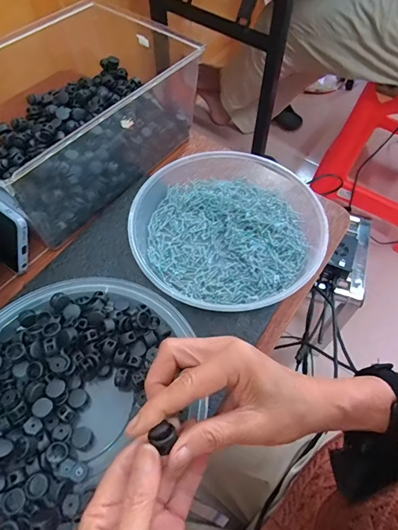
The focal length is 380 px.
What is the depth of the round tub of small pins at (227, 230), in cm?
47.4
